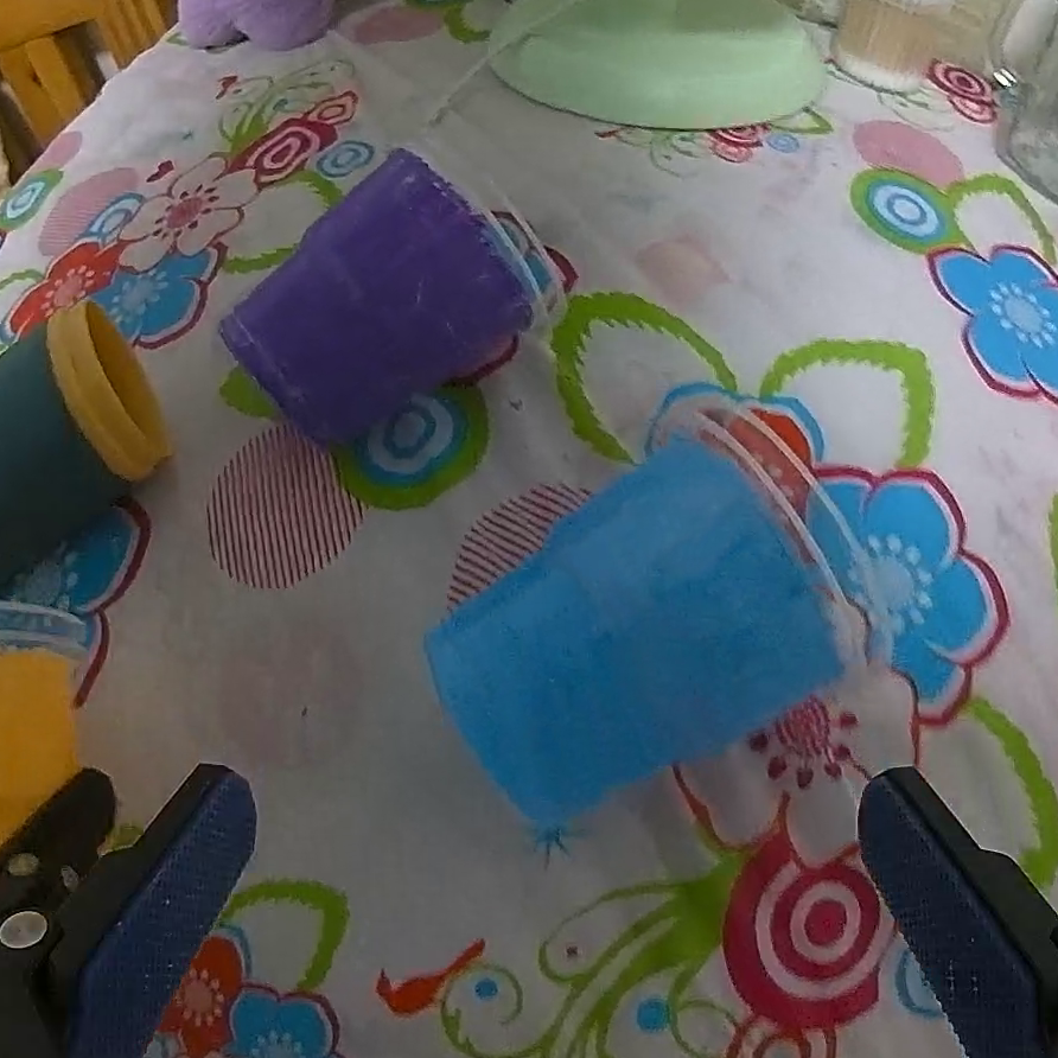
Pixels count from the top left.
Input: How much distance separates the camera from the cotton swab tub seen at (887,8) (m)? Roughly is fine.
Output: 0.26 metres
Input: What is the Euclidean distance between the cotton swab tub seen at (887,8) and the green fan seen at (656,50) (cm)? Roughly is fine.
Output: 13 centimetres
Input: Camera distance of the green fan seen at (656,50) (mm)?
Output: 277 millimetres
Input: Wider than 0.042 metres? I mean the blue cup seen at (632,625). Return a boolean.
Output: true
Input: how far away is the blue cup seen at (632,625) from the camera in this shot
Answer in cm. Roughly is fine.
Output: 13 centimetres
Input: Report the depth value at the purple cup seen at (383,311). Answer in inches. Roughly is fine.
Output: 7 inches
